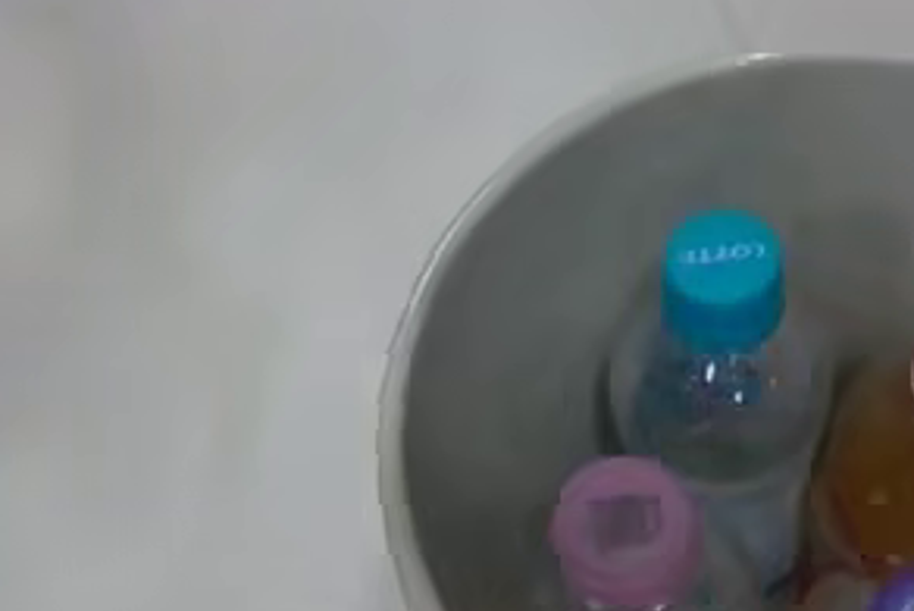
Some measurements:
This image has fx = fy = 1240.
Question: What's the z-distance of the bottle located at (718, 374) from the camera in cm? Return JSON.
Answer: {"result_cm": 32.0}

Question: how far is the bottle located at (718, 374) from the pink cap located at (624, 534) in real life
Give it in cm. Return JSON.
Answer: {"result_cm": 6.6}

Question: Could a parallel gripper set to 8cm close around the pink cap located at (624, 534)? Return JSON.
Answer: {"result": true}

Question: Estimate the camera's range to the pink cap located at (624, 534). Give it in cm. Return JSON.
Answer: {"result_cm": 27.4}

